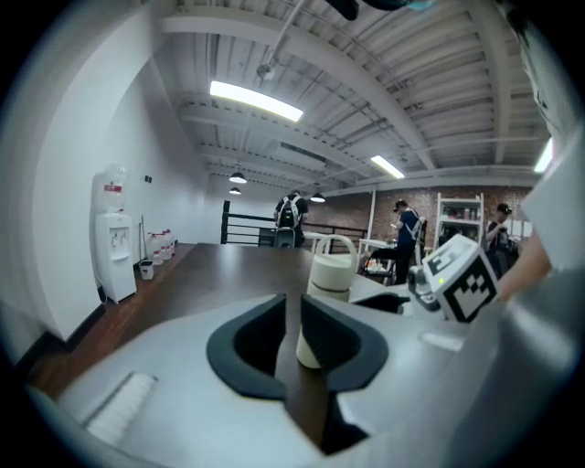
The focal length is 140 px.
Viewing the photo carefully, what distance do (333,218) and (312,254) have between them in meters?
4.44

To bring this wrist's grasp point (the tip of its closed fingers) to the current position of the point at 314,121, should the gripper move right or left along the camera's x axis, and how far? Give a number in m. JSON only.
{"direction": "right", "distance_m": 0.388}

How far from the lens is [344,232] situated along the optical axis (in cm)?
423.4

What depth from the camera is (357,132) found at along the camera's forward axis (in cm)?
219.5

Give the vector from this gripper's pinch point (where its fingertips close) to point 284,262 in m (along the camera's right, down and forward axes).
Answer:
(-0.051, 0.129, 0.591)

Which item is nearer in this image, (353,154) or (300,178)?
(353,154)

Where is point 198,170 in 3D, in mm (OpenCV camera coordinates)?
(-2867, -1750, 3532)

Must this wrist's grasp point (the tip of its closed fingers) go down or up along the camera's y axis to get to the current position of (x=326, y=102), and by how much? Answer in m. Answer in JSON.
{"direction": "up", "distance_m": 1.954}

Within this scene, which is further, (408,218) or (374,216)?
(374,216)

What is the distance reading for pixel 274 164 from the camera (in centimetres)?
403.1

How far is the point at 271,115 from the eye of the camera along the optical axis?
2071 millimetres

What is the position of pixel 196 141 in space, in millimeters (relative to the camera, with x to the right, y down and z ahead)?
(-2468, -2211, 2727)

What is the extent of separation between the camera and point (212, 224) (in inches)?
184.83

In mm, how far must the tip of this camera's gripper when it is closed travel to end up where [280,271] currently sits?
492

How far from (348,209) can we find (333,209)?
2.266 feet

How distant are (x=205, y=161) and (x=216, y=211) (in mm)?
1819

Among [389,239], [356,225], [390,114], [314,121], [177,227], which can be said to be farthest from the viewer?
[356,225]

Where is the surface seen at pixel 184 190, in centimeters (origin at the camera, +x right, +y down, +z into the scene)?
(-264.6, -90.8, 277.4)

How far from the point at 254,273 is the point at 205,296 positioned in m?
0.23

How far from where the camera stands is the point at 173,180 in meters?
2.15

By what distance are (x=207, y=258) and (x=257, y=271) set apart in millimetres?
259

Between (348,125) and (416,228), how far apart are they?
6.850ft

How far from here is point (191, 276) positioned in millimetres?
381

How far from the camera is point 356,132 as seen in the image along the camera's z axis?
2177 mm

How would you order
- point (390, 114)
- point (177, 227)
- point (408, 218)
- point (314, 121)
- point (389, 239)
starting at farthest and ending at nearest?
point (389, 239) > point (177, 227) > point (314, 121) > point (408, 218) > point (390, 114)

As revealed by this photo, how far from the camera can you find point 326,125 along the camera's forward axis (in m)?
2.19

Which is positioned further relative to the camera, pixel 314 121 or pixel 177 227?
pixel 177 227
